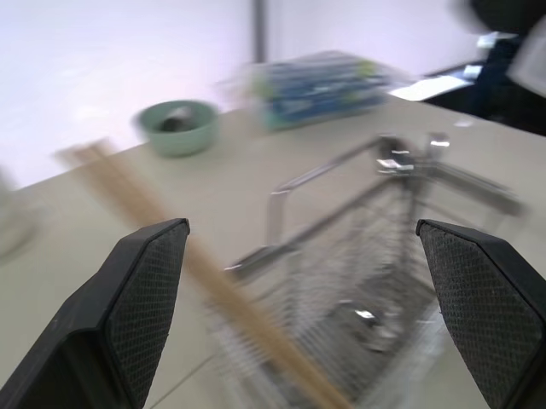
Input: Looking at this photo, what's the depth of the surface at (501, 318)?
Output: ~7 cm
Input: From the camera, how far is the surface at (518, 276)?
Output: ~7 cm
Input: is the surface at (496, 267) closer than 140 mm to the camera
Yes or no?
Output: Yes
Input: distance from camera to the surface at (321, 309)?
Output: ~30 cm
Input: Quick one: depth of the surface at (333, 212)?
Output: ~22 cm
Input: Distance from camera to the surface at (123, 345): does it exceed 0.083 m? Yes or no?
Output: No
